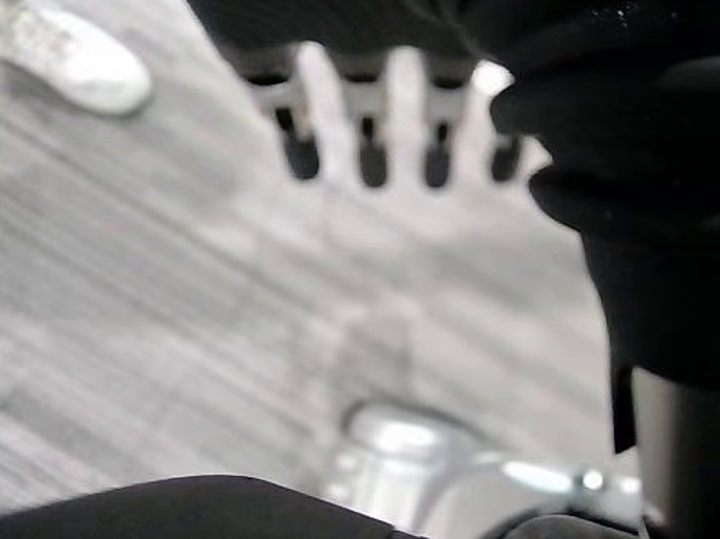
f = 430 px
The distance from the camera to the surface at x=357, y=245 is 0.615 meters.
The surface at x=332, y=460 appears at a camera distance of 0.544 meters.
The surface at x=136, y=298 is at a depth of 0.563 meters.
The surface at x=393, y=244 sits 0.622 meters from the camera.
